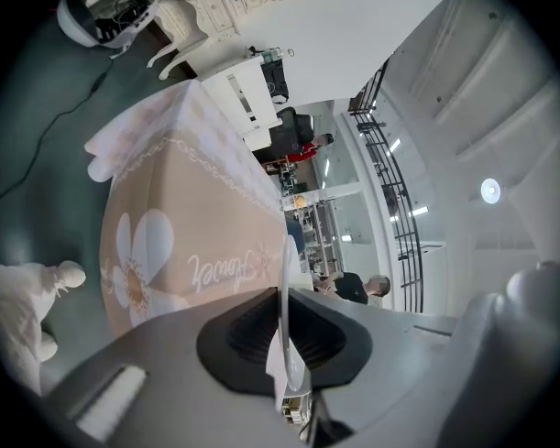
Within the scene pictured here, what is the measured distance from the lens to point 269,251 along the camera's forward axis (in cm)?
38.5

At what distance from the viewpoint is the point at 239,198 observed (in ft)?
0.846

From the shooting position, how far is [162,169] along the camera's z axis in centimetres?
10.8

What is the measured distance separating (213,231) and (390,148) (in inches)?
189.33

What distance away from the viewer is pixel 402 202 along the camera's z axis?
2729 mm

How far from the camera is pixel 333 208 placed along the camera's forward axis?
10.452 feet

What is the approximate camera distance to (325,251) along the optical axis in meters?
3.221

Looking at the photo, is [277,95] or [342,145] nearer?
[277,95]

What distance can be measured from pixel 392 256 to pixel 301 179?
3.392 meters

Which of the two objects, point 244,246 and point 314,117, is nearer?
point 244,246

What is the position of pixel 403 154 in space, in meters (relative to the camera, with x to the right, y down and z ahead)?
(3.453, -1.945, 2.831)

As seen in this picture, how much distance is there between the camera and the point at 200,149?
15.8 cm

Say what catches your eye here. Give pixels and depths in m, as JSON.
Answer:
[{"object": "plate", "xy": [283, 292], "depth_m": 0.095}]

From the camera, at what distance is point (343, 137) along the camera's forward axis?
2.950 meters

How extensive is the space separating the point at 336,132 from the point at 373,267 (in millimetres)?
3611

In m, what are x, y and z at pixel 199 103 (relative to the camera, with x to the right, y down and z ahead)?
(-0.124, -0.182, 0.153)

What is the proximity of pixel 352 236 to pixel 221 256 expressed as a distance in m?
4.313

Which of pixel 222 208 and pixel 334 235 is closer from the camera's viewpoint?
pixel 222 208
